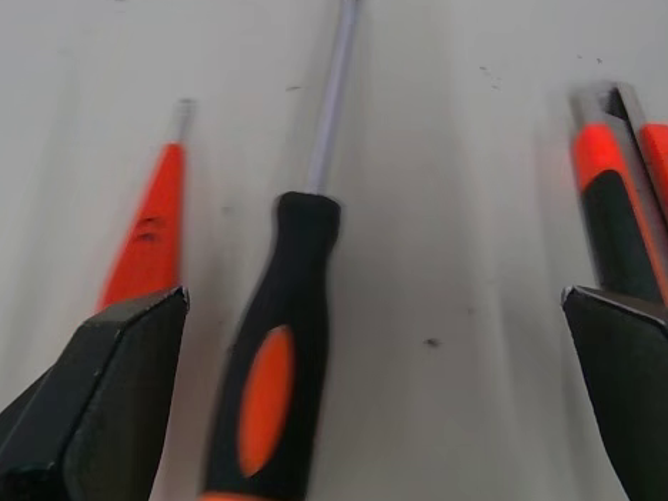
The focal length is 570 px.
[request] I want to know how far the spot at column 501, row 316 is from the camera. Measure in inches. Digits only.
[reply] 6.0
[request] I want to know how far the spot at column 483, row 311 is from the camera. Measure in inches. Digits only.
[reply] 6.0
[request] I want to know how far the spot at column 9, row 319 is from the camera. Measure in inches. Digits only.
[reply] 5.6
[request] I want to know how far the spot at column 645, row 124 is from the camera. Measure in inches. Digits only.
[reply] 7.1
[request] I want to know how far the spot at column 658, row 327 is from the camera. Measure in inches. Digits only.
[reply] 3.0
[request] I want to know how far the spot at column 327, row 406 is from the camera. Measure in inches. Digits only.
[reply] 5.4
